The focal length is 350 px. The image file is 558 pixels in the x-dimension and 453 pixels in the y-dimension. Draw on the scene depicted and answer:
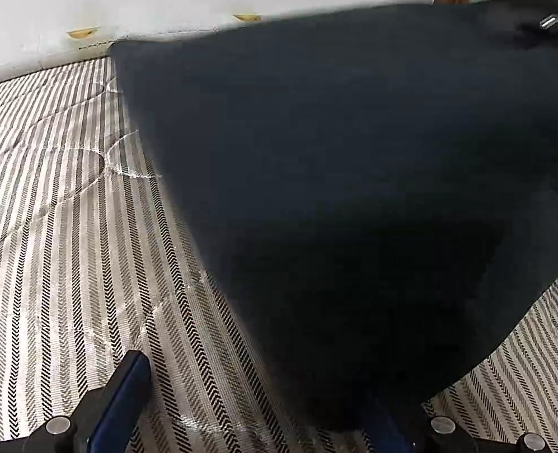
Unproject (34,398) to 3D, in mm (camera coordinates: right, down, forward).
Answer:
(-91, 62, 93)

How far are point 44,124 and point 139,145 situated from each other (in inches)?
4.39

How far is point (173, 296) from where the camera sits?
0.455 feet

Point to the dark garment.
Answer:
(337, 186)

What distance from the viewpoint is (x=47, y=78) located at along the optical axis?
0.323 metres

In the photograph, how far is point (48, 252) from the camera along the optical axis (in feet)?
0.472

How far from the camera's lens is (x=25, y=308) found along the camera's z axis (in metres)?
0.119

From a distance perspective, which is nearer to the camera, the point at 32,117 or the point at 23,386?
the point at 23,386

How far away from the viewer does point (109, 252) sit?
0.493 ft

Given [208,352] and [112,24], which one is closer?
[208,352]

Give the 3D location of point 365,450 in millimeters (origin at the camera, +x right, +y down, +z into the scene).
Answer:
(34, 80, 103)

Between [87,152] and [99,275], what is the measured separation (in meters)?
0.115

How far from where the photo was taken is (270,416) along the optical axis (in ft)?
0.356

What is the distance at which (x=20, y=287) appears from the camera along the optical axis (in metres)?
0.126

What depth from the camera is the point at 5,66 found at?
1.014ft

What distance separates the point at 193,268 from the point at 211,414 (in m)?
0.067

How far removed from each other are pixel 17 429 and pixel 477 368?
19.8 cm

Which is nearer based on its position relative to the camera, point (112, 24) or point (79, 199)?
point (79, 199)
